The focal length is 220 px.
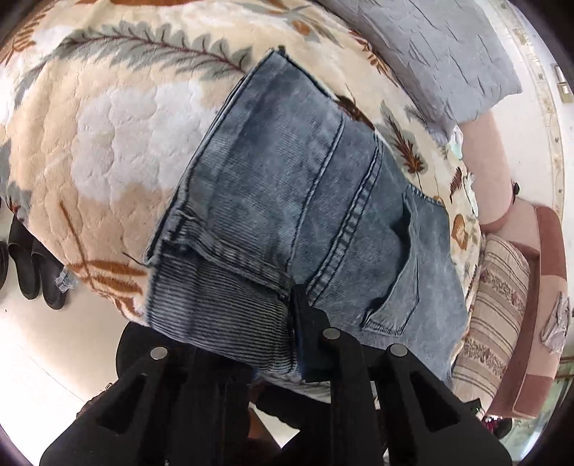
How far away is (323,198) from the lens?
13.2cm

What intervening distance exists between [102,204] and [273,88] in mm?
124

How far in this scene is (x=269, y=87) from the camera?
0.353 feet

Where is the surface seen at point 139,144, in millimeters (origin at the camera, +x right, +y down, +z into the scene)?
(-84, -55, 109)

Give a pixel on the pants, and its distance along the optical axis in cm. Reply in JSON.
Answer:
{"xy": [305, 201], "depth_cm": 12.6}

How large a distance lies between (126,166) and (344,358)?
0.480 ft

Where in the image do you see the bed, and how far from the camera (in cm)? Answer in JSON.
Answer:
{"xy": [108, 118], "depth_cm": 9.6}

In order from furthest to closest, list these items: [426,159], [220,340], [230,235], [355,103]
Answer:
[426,159] > [355,103] > [230,235] > [220,340]

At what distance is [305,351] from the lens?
0.231 feet

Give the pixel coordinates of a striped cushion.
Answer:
(499, 305)

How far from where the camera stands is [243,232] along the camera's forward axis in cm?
10.0

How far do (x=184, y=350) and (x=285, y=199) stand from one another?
0.288 ft

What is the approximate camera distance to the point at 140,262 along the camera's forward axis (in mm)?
118

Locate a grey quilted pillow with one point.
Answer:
(431, 47)

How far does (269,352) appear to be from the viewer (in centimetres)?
8.1

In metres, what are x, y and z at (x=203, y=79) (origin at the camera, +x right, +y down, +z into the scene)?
(-0.053, -0.114, 0.126)

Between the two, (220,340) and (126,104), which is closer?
(220,340)

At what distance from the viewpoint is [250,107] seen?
4.02 inches

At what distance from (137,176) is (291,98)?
0.340 feet

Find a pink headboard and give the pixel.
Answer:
[484,143]

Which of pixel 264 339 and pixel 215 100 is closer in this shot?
pixel 264 339

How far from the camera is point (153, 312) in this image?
0.069 m
